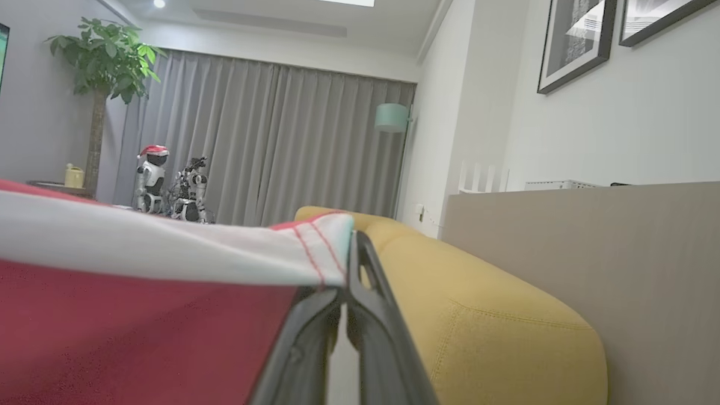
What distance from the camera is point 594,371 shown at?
1.850 ft

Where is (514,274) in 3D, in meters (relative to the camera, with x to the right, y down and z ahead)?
(0.423, 0.199, 1.027)

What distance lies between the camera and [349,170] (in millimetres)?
3911

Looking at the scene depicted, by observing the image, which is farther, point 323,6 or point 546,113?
point 323,6

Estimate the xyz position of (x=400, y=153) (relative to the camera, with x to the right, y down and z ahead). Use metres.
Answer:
(0.420, -0.513, 3.927)

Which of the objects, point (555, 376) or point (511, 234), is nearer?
point (555, 376)

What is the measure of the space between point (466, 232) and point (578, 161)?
18.25 inches

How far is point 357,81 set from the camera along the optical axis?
3.94 metres

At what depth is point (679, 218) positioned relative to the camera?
1.773ft

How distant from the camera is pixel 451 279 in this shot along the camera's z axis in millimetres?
726

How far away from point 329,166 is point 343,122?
0.49m

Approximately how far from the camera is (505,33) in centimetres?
194.2

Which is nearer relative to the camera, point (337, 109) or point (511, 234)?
point (511, 234)

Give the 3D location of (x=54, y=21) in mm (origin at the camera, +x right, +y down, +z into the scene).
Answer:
(-2408, -1439, 2756)

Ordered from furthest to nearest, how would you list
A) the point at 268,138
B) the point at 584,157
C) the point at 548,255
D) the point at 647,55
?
the point at 268,138 > the point at 584,157 > the point at 647,55 > the point at 548,255

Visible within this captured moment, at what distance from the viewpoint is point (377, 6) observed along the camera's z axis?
3.07m

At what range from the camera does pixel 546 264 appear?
0.88 meters

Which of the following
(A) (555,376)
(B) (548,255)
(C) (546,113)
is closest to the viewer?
(A) (555,376)

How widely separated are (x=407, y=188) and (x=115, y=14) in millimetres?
3315

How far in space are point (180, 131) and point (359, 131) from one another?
6.166 feet

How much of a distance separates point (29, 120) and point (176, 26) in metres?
1.80

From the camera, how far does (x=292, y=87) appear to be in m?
3.89

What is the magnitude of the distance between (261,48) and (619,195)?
12.554 ft
